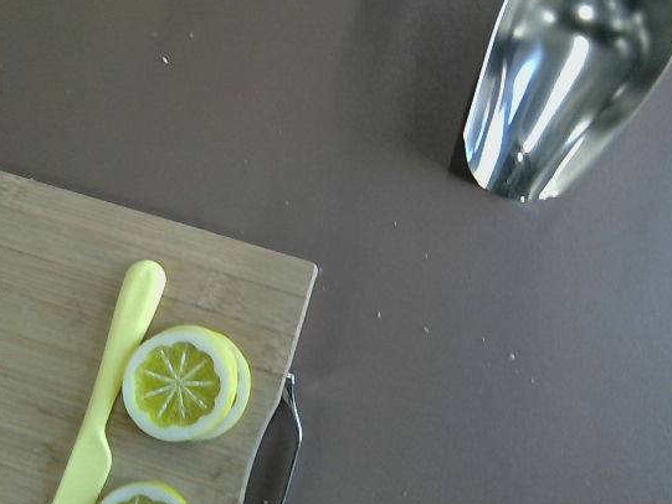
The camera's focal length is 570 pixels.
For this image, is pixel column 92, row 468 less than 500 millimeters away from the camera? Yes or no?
Yes

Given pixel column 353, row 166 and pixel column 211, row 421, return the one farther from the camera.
pixel column 353, row 166

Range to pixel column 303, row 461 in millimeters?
333

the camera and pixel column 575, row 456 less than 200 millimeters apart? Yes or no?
No

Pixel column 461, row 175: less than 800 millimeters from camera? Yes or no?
Yes

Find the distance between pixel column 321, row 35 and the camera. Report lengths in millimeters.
366

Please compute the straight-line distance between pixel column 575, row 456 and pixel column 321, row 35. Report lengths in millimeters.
298

